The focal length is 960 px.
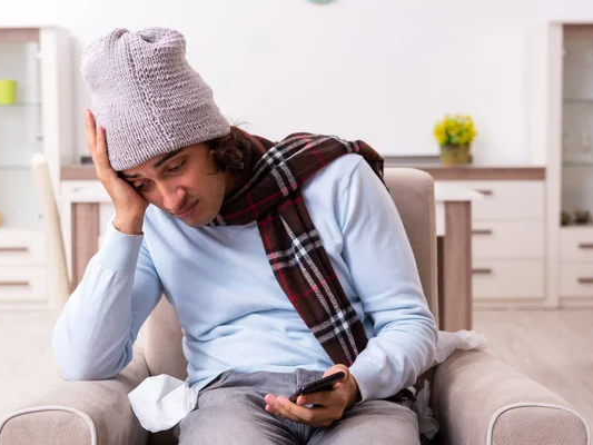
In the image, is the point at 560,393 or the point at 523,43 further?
the point at 523,43

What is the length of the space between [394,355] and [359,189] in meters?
0.29

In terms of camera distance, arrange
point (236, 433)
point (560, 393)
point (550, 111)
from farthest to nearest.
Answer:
1. point (550, 111)
2. point (560, 393)
3. point (236, 433)

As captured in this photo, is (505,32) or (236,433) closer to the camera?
(236,433)

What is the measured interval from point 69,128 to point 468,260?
2.70 meters

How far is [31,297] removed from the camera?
198 inches

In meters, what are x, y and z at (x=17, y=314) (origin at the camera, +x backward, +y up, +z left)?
(-4.95, -0.48, 1.45)

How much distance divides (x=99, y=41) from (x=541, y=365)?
8.93 feet

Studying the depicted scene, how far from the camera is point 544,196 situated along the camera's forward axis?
4.90 m

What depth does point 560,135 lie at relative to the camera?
4.91 meters

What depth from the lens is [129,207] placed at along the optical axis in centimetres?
159

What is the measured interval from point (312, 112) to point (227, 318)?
3.66m

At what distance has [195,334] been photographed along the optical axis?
1.71m

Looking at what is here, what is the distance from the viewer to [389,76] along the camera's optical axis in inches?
206

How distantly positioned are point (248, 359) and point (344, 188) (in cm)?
33

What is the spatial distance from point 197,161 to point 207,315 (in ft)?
0.96

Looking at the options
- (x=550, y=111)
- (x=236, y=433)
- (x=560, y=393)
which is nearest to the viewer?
(x=236, y=433)

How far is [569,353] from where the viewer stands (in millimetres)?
3972

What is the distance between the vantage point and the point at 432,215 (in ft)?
6.19

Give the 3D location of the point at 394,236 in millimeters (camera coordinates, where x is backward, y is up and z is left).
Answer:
(-1596, -23, -163)

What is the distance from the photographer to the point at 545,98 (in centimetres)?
489

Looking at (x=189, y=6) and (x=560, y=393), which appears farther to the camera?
(x=189, y=6)

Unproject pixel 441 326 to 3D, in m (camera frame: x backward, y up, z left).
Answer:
(-3.02, -0.33, -0.45)
